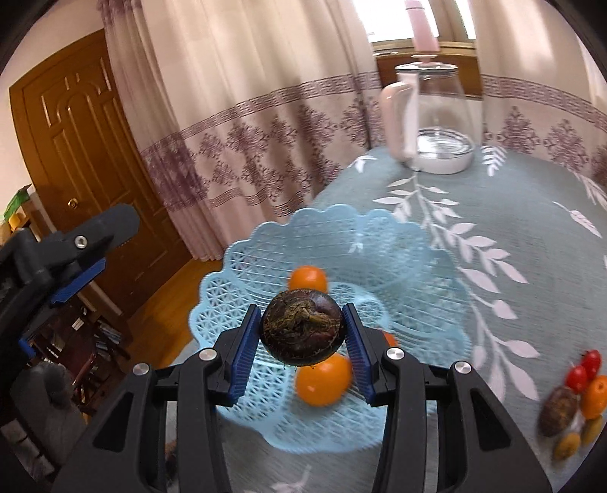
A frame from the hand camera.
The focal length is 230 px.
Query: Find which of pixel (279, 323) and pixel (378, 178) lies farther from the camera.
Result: pixel (378, 178)
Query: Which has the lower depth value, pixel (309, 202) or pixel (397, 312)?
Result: pixel (397, 312)
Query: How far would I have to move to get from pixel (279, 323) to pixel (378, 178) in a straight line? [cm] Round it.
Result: about 33 centimeters
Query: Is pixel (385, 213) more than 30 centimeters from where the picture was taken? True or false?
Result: false
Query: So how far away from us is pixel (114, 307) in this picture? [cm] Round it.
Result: about 129 centimeters
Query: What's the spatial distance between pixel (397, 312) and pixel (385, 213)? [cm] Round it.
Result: about 9 centimeters
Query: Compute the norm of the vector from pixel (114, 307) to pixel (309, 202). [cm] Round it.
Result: about 162 centimeters
